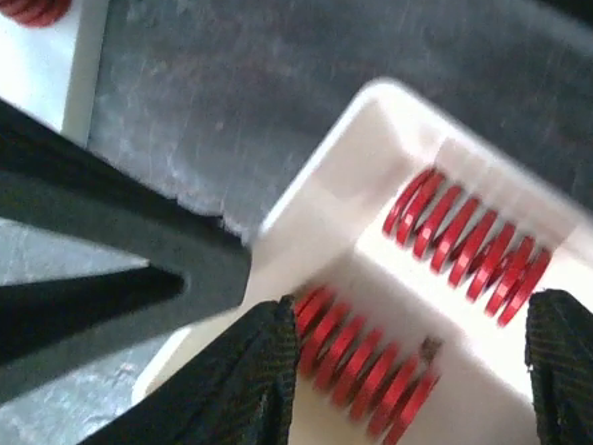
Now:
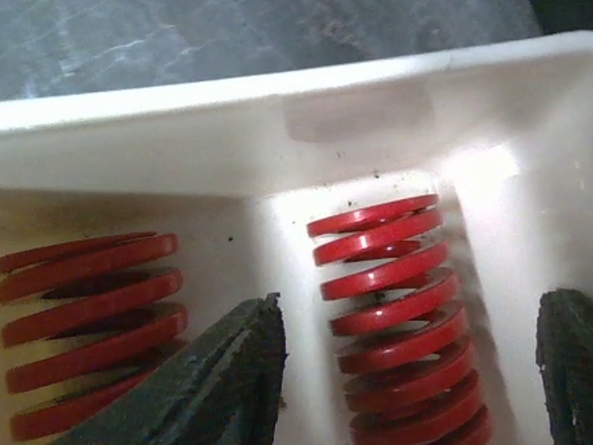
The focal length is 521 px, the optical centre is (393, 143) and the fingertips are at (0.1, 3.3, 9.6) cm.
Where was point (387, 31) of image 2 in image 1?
[406, 52]
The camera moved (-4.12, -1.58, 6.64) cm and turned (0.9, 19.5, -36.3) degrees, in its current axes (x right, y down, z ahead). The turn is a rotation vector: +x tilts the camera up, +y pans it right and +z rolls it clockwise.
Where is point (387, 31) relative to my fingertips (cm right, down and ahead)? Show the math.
In image 1: (406, 52)
Lens distortion: small
With the camera's turn undone = (406, 52) rotated by (-0.9, -19.5, 36.3) degrees = (288, 28)
Parallax in x = 288 - 387 = -99 px
Pixels from centre = 288 - 393 = -105 px
Depth = (focal length * move right - pixels from centre * move ahead) / parallax = (521 * (-4.12) - (-105) * 6.64) / (-99) = (-2146.52 - (-697.2)) / (-99) = -1449.32 / (-99) = 14.6 cm
Right of the camera = (x - centre x) * depth / focal length = (387 - 393) * 14.6 / 521 = -0.2 cm
Down from the camera = (y - centre y) * depth / focal length = (31 - 143) * 14.6 / 521 = -3.1 cm
From the fingertips = (right, down, depth) - fingertips = (-0.2, -3.1, 14.6) - (0.1, 3.3, 9.6) = (-0.3, -6.4, 5.0) cm
Between the fingers? no
